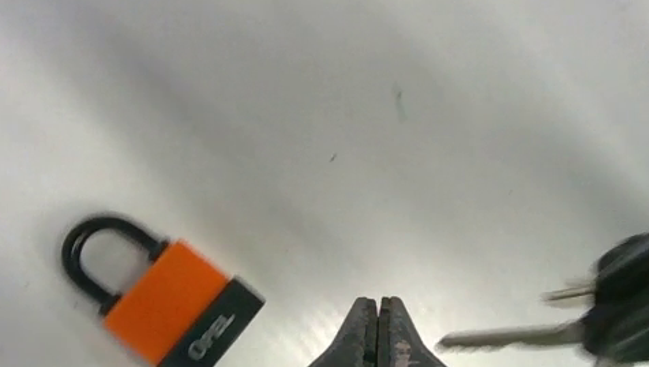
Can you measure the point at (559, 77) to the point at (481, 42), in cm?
4.9
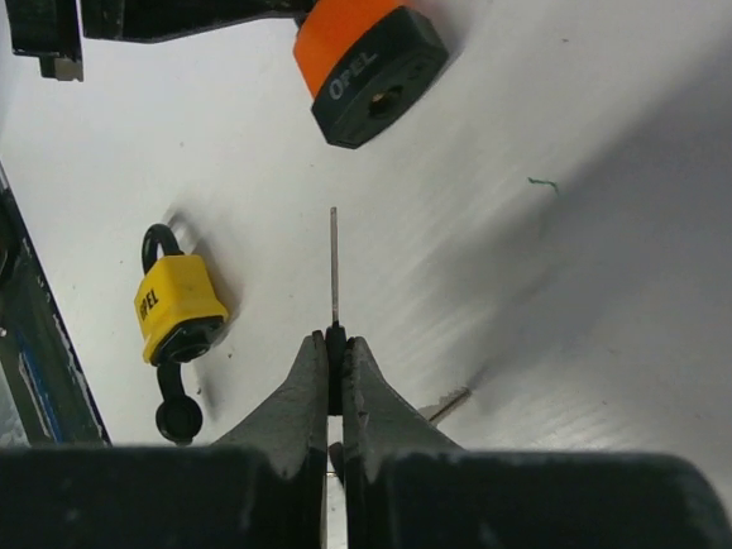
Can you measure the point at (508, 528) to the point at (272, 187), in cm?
20.8
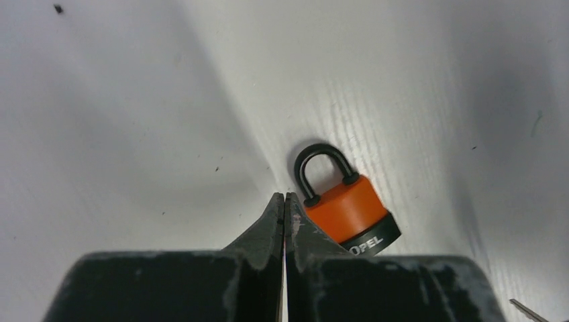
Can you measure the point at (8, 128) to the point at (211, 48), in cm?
11.7
